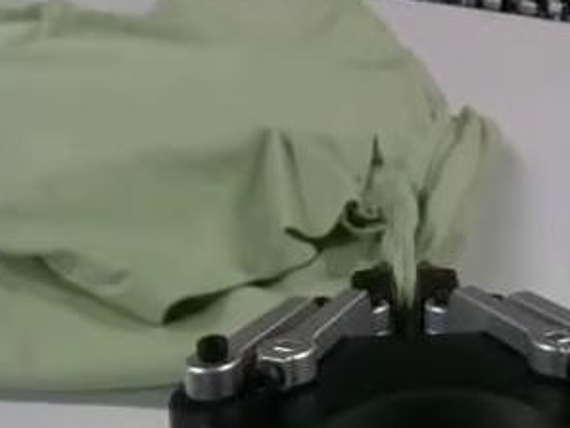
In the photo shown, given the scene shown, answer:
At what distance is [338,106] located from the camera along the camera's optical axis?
1.243ft

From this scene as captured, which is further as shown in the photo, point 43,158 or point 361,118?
point 361,118

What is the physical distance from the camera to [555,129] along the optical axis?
0.385 m

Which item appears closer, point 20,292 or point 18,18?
point 20,292

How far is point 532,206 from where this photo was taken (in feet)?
1.032

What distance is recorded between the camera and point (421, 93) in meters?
0.393

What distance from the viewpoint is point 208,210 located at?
28.4 cm

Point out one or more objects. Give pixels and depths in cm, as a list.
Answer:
- shirt (110,129): 34.9 cm

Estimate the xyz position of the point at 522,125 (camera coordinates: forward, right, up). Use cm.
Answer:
(38.8, 15.2, 5.7)

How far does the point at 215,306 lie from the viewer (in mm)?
268

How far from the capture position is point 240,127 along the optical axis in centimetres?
35.3

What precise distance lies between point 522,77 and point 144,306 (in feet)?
1.080

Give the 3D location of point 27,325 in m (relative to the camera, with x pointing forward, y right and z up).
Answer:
(0.241, -0.085, -0.037)

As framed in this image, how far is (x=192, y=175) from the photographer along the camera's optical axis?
11.76 inches

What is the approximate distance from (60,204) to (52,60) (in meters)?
0.158

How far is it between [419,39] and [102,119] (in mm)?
259

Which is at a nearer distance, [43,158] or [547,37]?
[43,158]

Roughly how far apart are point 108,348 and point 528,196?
0.698 feet
